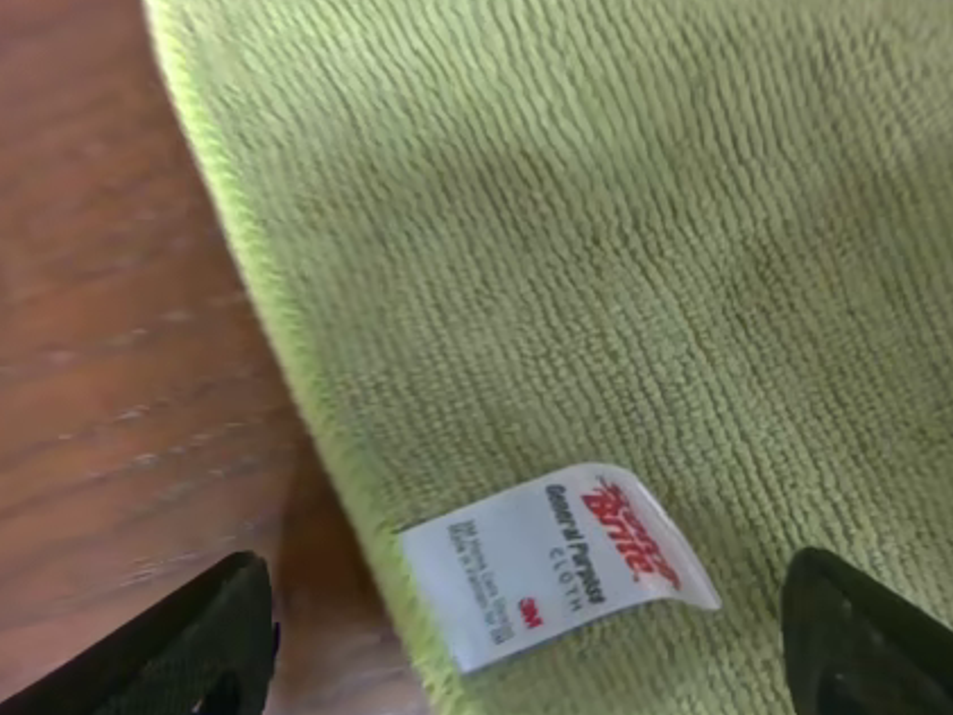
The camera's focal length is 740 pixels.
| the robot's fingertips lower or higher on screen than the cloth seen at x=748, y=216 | lower |
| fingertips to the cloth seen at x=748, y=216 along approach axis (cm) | 3.0 |
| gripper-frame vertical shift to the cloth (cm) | 4.4 up |
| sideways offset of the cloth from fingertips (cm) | 3.2 to the right |
